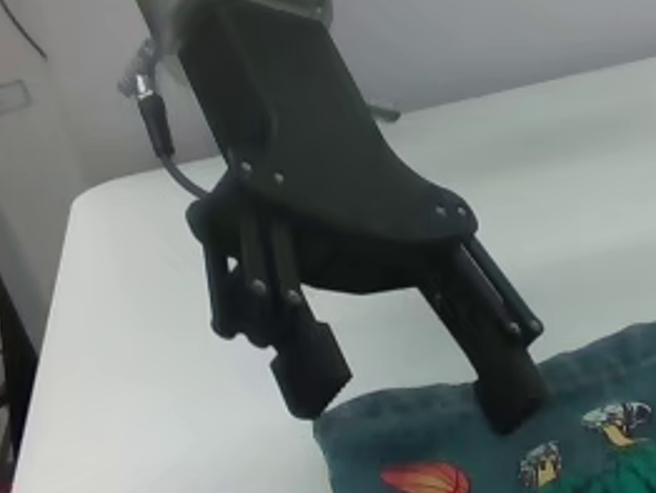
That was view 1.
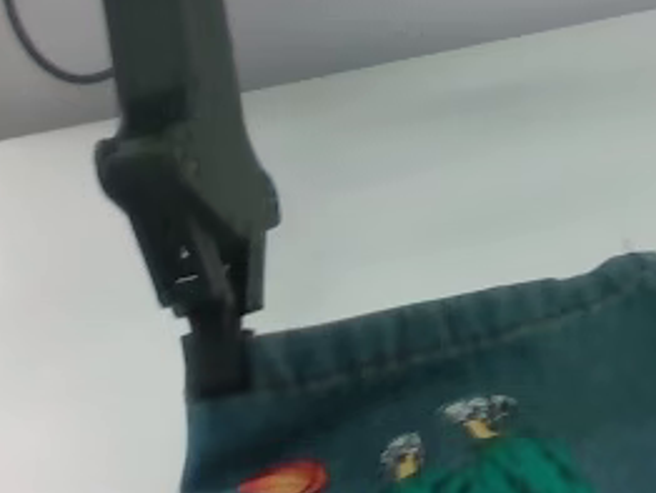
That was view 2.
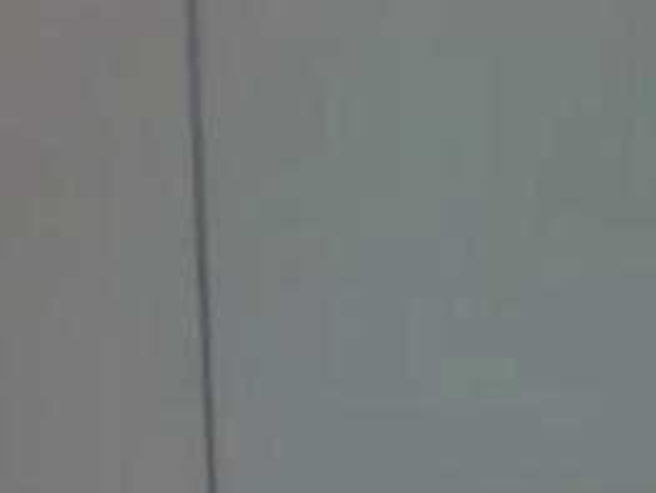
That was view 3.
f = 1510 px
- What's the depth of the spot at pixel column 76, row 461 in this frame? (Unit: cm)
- about 83.9 cm
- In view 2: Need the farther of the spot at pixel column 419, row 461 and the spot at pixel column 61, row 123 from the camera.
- the spot at pixel column 61, row 123
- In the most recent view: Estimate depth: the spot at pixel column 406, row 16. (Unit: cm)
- about 88.3 cm
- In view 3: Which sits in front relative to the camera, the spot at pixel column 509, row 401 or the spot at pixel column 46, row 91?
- the spot at pixel column 46, row 91
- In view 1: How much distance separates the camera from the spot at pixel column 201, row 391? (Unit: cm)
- about 57.9 cm
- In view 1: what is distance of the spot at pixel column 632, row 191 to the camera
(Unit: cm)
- about 66.4 cm
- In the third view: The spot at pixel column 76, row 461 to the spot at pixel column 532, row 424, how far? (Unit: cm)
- about 28.6 cm
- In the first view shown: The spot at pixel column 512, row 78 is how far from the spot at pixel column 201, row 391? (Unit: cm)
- about 33.3 cm
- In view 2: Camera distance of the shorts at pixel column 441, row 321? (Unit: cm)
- about 53.6 cm
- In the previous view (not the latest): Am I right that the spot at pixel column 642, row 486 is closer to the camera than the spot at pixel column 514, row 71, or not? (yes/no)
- yes
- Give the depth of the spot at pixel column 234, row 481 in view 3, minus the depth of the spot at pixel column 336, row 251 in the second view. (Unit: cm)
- 25.2 cm
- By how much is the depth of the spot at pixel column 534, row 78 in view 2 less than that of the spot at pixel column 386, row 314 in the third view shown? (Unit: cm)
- 12.9 cm
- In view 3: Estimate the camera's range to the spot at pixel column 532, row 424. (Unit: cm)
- about 94.7 cm
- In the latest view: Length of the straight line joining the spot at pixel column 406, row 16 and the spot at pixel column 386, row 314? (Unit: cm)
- about 17.4 cm
